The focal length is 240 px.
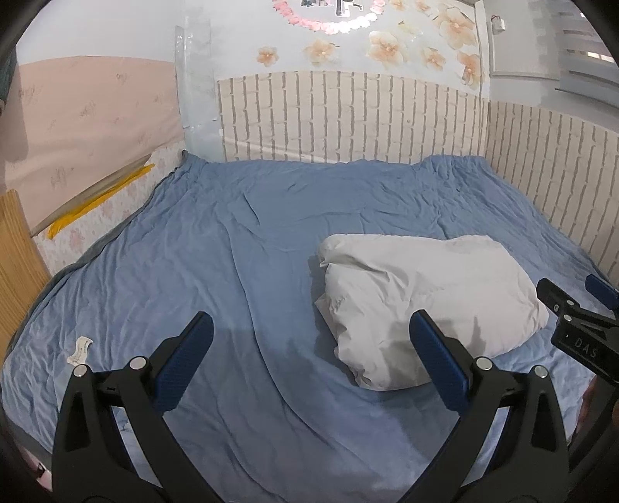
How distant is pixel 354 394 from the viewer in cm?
34.1

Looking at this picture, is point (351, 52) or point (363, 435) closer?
point (363, 435)

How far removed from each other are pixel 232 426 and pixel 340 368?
0.690 ft

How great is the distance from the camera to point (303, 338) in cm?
45.0

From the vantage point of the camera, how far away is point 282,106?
4.380ft

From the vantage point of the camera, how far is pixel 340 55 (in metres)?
1.121

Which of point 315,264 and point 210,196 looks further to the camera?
point 210,196

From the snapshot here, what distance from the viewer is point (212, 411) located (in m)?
0.312

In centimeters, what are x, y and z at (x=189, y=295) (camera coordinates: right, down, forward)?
(-29.8, 11.6, 55.9)

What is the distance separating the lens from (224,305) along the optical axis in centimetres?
52.9

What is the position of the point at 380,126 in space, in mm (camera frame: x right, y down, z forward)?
(458, -768, 1341)

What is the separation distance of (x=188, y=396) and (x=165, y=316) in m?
0.225

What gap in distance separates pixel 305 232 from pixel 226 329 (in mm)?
428

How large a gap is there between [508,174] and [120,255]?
201.7cm

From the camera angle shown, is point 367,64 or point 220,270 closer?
point 220,270

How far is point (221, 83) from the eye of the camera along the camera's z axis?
124.7 cm

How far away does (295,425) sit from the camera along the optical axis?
301mm
